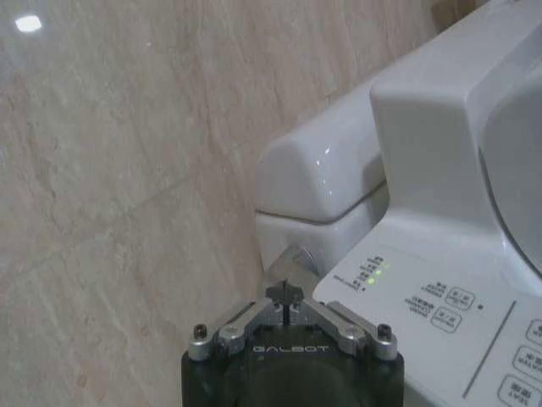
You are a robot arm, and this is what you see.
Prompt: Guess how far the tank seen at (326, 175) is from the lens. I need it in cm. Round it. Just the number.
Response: 28

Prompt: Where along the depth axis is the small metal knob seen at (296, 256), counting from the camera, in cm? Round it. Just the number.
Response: 31

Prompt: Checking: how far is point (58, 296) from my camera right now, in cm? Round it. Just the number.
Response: 25

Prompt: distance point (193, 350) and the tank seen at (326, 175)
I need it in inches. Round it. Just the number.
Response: 8

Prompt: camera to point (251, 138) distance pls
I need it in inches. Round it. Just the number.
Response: 14

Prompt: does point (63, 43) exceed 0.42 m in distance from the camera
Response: nope

